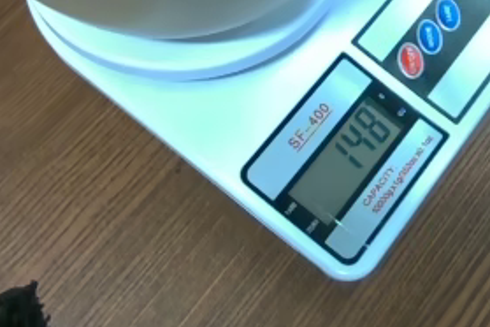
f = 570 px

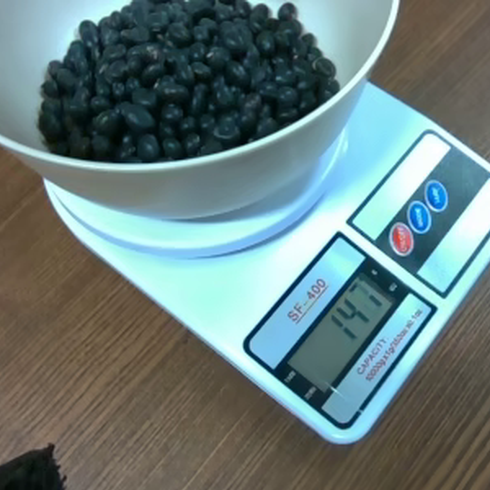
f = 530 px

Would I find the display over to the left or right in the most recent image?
right

